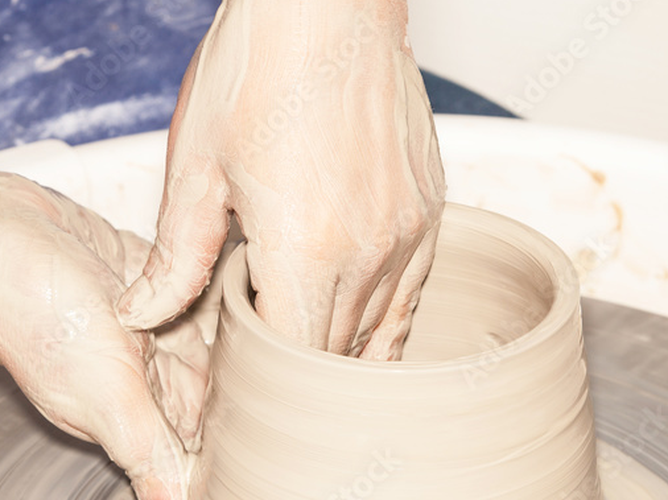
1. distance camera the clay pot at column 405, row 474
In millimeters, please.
Roughly 693 mm.
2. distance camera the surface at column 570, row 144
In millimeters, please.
Roughly 951 mm.
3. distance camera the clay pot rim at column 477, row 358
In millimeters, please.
Roughly 690 mm.
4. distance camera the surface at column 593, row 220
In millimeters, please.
Roughly 964 mm.
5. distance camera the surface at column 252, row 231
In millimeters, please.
Roughly 743 mm.
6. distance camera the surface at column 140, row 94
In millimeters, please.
Roughly 1015 mm.
